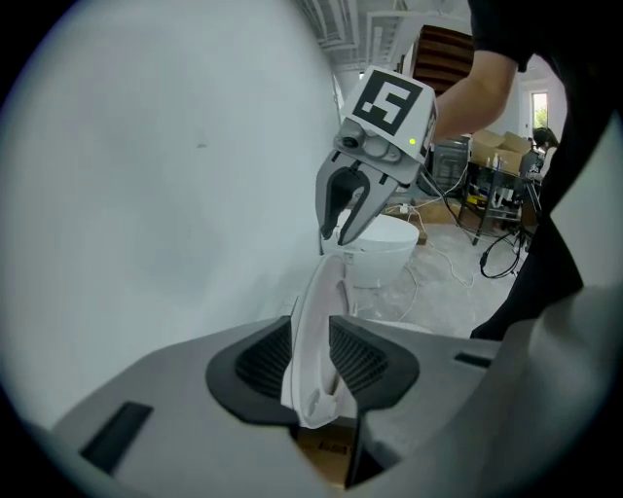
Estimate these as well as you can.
The camera sees point <395, 301> at a depth of 0.96m.
The estimated depth of point <328, 122> from the camera is 1.36m.
The distance of point <328, 122> from point <395, 301> is about 1.92m.
Point <237, 128> sits 0.30m from the camera.
